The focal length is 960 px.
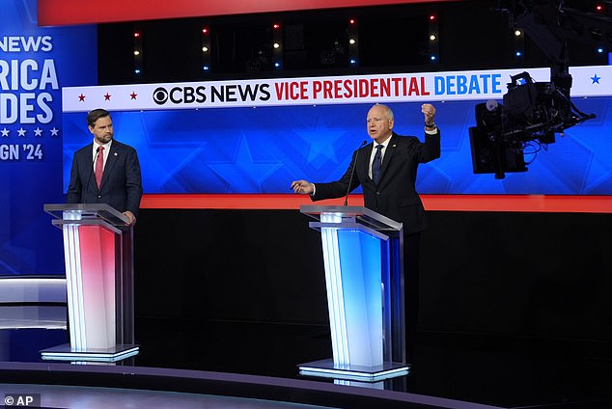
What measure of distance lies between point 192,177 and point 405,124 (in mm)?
1683

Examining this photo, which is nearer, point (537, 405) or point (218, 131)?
point (537, 405)

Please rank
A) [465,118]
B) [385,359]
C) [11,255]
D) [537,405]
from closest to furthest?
[537,405] < [385,359] < [465,118] < [11,255]

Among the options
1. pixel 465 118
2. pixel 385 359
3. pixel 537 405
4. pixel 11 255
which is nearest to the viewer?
pixel 537 405

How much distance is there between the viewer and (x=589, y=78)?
20.4 feet

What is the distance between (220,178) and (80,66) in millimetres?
1590

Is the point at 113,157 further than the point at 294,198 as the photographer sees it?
No

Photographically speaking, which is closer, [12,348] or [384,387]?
[384,387]

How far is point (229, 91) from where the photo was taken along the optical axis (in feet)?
23.0

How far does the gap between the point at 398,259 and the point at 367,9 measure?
2.66 metres

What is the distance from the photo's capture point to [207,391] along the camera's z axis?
191 inches

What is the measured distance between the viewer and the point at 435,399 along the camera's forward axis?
166 inches

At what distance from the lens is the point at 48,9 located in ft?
25.0

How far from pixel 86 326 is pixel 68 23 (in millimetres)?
3163

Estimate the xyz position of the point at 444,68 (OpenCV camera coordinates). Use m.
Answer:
(0.95, -0.94, 6.59)

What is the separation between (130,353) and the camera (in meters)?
5.43

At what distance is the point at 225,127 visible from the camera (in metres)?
7.18

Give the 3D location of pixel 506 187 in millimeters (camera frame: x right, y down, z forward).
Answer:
(1350, -114, 6449)

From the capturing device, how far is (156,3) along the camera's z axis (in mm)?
7242

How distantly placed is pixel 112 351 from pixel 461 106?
115 inches

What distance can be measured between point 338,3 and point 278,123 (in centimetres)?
97

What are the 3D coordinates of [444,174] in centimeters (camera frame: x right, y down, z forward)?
(96, -21, 664)

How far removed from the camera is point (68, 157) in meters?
7.41
